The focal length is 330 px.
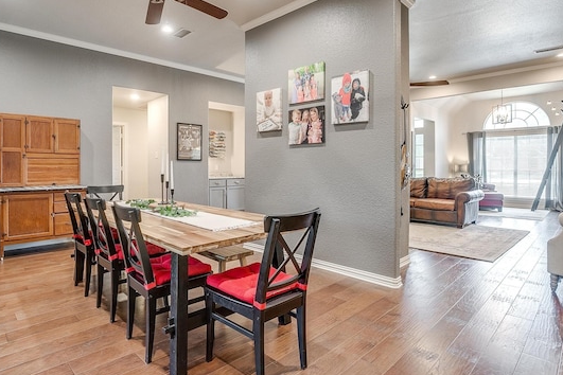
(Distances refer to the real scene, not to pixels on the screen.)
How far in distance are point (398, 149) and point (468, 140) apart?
8.95 m

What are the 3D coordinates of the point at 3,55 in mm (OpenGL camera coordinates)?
(-3606, 1712, -3990)

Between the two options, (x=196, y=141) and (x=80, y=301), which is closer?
(x=80, y=301)

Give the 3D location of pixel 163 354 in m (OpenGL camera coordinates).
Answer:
(-0.70, -0.99, -1.96)

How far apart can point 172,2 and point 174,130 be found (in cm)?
266

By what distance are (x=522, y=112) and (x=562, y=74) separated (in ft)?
13.2

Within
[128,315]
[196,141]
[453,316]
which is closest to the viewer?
[128,315]

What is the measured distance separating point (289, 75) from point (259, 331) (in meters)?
2.91

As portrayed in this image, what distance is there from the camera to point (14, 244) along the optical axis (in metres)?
3.82

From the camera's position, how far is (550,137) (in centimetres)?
930

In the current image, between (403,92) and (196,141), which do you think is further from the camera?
(196,141)

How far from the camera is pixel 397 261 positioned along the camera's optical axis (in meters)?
3.11

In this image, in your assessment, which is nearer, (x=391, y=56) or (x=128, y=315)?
(x=128, y=315)

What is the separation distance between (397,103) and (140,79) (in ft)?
14.0

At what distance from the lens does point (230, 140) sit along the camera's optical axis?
26.2 feet

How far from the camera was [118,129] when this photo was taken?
724 cm

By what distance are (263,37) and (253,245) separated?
8.72 feet

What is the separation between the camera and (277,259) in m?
2.31

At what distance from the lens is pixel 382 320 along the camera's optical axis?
2.46 meters

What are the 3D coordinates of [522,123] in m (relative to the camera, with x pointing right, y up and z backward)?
(6.79, 1.84, -9.79)

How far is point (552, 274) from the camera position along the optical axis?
300cm

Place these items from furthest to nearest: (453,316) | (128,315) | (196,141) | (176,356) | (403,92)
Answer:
(196,141) > (403,92) > (453,316) > (128,315) > (176,356)

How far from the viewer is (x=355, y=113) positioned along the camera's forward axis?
322cm
